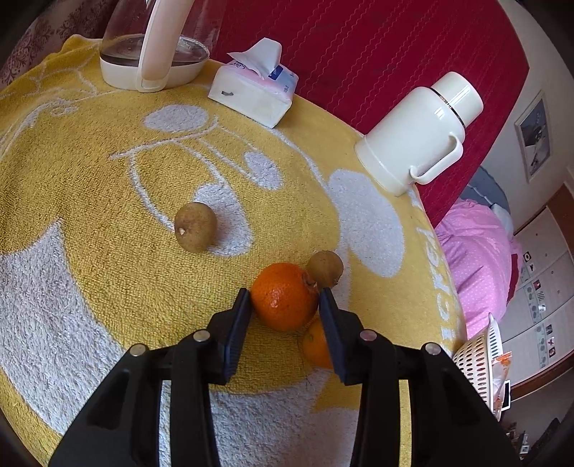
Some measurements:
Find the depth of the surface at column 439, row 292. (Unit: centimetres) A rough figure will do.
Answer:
around 27cm
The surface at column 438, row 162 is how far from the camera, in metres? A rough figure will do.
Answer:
around 0.24m
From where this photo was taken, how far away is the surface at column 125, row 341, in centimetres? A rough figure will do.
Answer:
around 8cm
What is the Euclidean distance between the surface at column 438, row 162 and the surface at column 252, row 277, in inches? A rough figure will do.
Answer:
around 12in
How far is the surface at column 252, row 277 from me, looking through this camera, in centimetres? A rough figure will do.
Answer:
around 14cm
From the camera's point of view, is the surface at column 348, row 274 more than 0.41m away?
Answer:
nope
